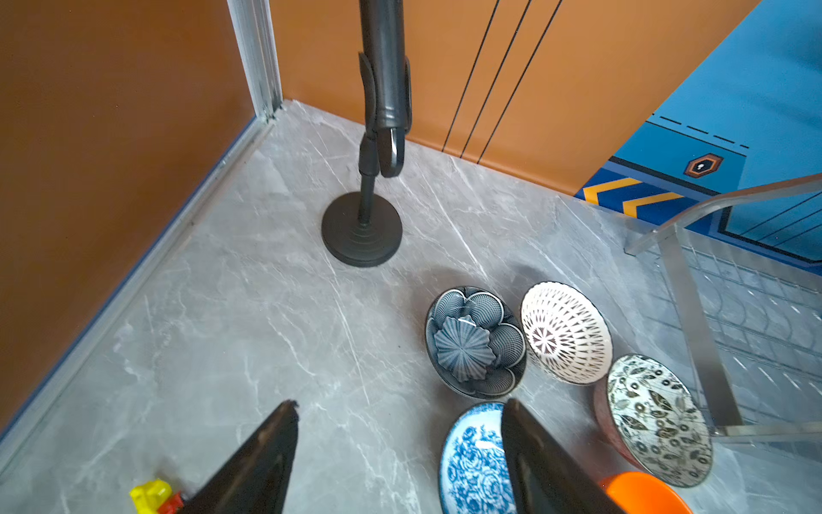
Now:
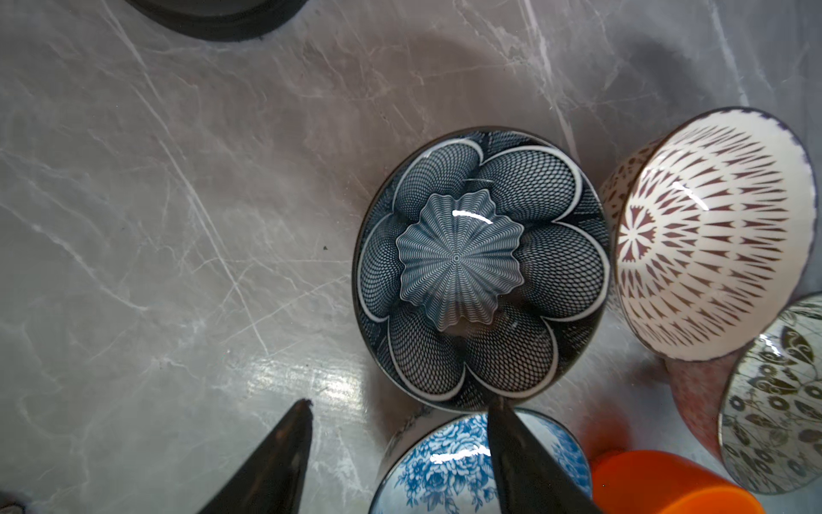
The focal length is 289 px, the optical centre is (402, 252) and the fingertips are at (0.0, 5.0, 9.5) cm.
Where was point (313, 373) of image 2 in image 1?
[392, 420]
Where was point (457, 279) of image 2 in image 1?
[464, 359]
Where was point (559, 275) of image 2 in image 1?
[508, 346]
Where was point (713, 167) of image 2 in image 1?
[562, 306]
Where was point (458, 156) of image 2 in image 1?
[455, 297]
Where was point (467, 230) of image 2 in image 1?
[464, 335]
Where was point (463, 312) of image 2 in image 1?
[469, 375]
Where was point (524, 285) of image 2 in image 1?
[495, 358]
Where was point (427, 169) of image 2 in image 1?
[444, 303]
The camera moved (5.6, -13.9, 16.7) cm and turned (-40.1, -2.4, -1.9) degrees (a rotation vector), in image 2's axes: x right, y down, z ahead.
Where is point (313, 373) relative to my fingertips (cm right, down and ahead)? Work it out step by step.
Same point in image 1: (392, 420)
Lens distortion: small
Corrected for the turn = (392, 420) rotated by (40.1, 2.4, 1.9) degrees = (403, 201)
Disparity in y = 201 - 373 = -172 px
Pixels from centre = 201 - 252 = -51 px
Depth = (focal length * move down - pixels from centre * move ahead) / disparity = (289 * (-13.9) - (-51) * 16.7) / (-172) = (-4017.1 - (-851.7)) / (-172) = -3165.4 / (-172) = 18.4 cm
Right of the camera ~ -5.6 cm
Down from the camera ~ 7.2 cm
From the fingertips = (right, down, depth) - fingertips = (-5.6, 7.2, 18.4) - (0.0, 5.0, 9.5) = (-5.6, 2.2, 8.9) cm
Would the fingertips close on that exact spot? no
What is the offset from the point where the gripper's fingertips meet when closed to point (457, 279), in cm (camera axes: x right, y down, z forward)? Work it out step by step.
Same point in image 1: (464, 359)
Lens distortion: small, but non-square pixels can throw off triangulation
Depth ~ 16.2 cm
Right of the camera = (x - centre x) * depth / focal length = (457 - 402) * 16.2 / 289 = 3.1 cm
Down from the camera = (y - centre y) * depth / focal length = (279 - 252) * 16.2 / 289 = 1.5 cm
From the fingertips = (right, down, depth) - fingertips = (3.1, 1.5, 16.2) - (0.0, 5.0, 9.5) = (3.1, -3.5, 6.7) cm
Would the fingertips close on that exact spot? no
